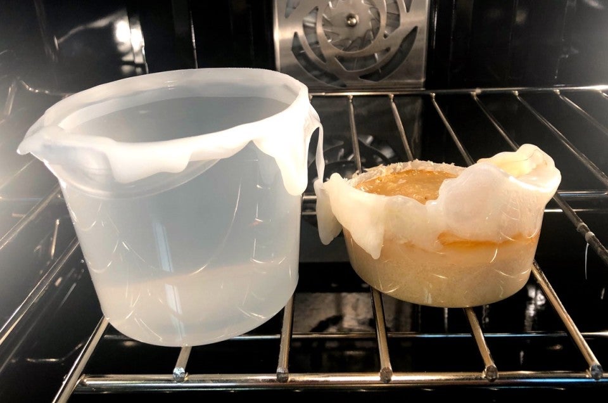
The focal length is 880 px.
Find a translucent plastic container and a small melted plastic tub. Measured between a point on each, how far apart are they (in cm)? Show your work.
Translucent plastic container: pixel (185, 195), depth ≈ 49.7 cm
Small melted plastic tub: pixel (443, 226), depth ≈ 53.5 cm
Offset in the image plane ≈ 15.3 cm
Depth offset = 53.5 − 49.7 = 3.8 cm
Total distance = √(offset in the image plane² + depth offset²) = √(15.3² + 3.8²) = 15.8 cm
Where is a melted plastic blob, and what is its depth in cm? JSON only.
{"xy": [454, 210], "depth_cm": 52.8}
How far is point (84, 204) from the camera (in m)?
0.51
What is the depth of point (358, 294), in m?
0.65
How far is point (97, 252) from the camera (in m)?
0.52
